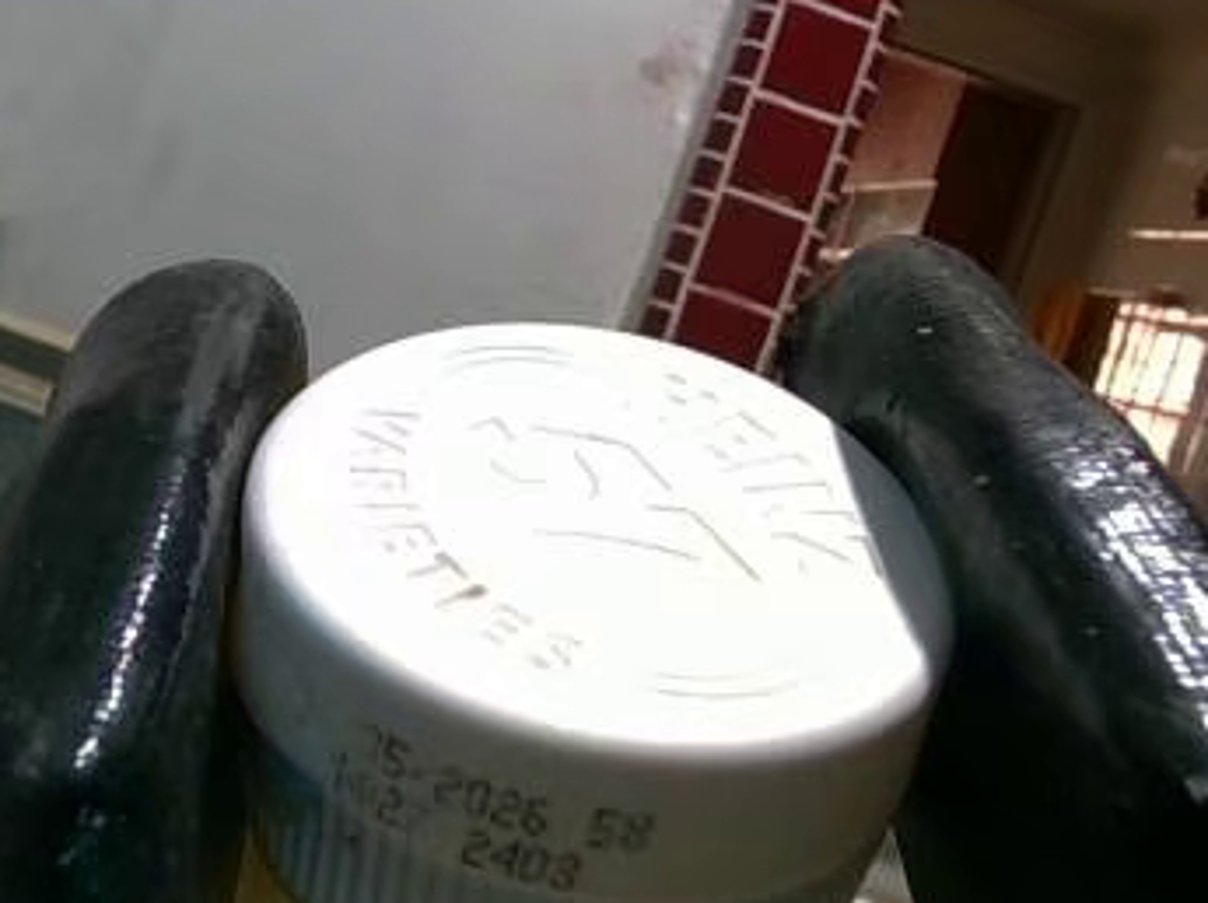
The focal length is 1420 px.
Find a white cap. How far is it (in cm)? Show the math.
Location: (593, 624)
Endpoints: (235, 645), (921, 716)
Apparent size = √((921 - 235)² + (716 - 645)²) = 690 px
Physical size ≈ 3.2 cm
Distance = focal length × physical size / apparent size = 1420 × 3.2 / 690 = 6.6 cm
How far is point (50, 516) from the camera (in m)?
0.066
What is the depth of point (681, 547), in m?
0.070
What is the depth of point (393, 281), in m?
0.794
